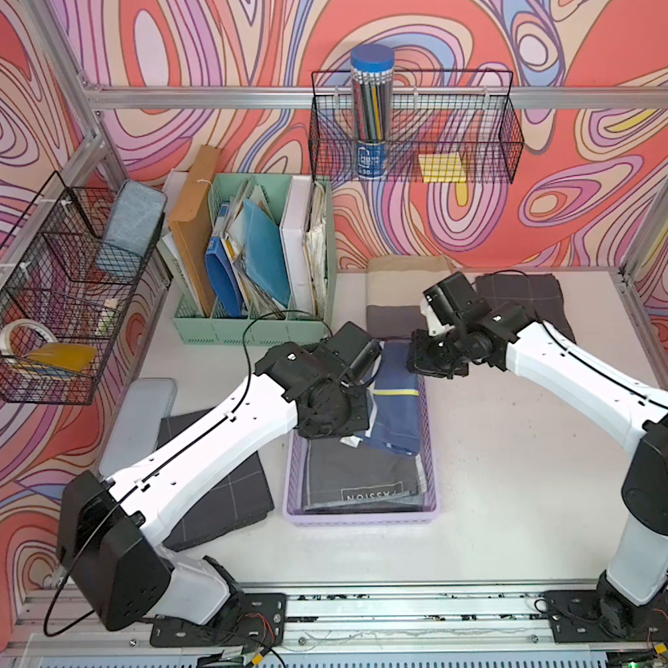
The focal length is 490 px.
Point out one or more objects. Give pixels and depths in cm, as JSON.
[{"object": "yellow sticky notes", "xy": [450, 168], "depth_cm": 92.9}, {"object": "brown envelope folder", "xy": [193, 216], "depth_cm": 84.6}, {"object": "green file organizer", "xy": [271, 239], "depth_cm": 95.4}, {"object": "blue folder in organizer", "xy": [219, 265], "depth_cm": 97.0}, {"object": "white binder in organizer", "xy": [293, 228], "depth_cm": 93.2}]
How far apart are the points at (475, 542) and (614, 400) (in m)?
0.445
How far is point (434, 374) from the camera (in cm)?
76.7
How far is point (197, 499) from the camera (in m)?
0.454
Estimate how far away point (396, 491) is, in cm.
85.6
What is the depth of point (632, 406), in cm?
49.6
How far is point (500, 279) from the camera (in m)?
1.199
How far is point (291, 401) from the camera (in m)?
0.507
